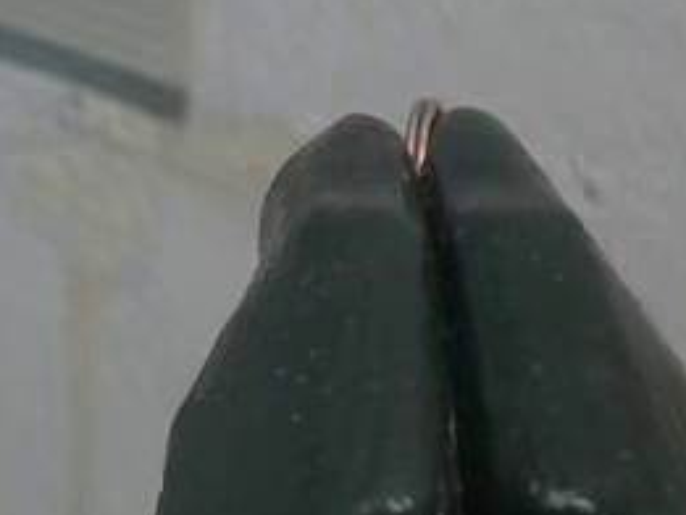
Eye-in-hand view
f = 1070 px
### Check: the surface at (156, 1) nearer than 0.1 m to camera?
no

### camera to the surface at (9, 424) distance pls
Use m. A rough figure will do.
~0.35 m

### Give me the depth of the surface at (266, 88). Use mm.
~248 mm

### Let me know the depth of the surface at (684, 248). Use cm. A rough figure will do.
~22 cm

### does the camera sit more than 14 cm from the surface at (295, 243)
no

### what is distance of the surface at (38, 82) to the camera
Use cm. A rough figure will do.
~28 cm

